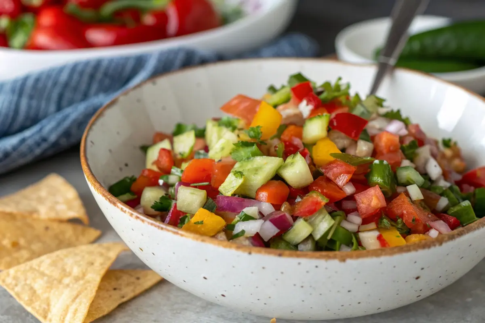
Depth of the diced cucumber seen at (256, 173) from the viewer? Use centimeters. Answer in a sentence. The diced cucumber seen at (256, 173) has a depth from the camera of 31.1 centimeters.
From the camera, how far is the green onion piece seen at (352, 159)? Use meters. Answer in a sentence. The green onion piece seen at (352, 159) lies at roughly 0.318 meters from the camera.
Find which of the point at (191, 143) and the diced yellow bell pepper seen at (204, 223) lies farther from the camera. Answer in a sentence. Out of the point at (191, 143) and the diced yellow bell pepper seen at (204, 223), the one further from the camera is the point at (191, 143).
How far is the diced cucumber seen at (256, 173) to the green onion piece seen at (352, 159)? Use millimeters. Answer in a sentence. The real-world distance between the diced cucumber seen at (256, 173) and the green onion piece seen at (352, 159) is approximately 41 millimeters.
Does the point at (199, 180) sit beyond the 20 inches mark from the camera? no
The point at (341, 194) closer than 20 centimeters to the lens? no
